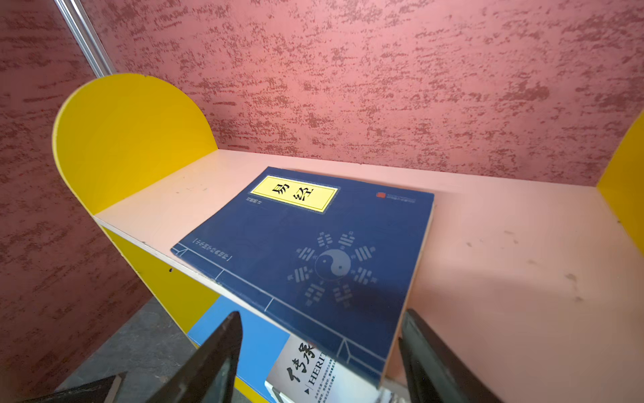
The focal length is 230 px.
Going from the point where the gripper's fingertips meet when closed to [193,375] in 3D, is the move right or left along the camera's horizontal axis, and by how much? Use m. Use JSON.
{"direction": "left", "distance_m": 0.036}

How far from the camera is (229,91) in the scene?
43.7 centimetres

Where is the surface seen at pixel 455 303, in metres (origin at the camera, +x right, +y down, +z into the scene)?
(0.080, 0.057, 0.130)

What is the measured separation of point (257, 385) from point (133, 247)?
0.26 metres

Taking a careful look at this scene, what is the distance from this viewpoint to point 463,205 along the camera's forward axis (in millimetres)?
195

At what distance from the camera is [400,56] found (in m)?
0.29

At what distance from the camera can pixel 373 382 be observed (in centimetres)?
9.9

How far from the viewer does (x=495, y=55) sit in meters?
0.26

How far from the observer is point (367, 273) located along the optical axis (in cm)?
13.9

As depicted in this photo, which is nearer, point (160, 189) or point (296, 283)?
point (296, 283)

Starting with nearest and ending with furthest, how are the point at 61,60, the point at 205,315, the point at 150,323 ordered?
the point at 205,315
the point at 61,60
the point at 150,323

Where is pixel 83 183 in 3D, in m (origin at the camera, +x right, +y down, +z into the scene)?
(-0.284, -0.015, 0.273)

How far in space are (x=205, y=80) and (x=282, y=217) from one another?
1.289 feet

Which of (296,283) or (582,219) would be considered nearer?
(296,283)

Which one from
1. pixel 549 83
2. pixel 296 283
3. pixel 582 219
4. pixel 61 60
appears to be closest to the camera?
pixel 296 283

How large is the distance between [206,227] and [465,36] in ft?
1.11

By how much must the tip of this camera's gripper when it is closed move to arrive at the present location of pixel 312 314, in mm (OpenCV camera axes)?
(-4, 10, 31)

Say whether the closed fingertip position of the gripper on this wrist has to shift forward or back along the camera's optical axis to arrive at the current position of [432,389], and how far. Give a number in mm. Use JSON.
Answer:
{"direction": "back", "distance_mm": 29}

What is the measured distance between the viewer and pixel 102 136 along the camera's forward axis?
0.28 m

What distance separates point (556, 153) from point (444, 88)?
15.6cm

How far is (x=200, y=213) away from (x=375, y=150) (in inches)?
10.62

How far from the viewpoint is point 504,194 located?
19.9 centimetres

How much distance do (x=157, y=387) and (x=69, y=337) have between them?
294 mm

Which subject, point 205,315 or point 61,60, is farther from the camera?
point 61,60

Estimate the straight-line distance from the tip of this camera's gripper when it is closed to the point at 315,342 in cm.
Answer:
2.7

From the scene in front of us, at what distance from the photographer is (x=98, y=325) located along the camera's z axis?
0.62m

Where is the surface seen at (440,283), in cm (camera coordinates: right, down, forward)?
(7.7, 5.0, 14.2)
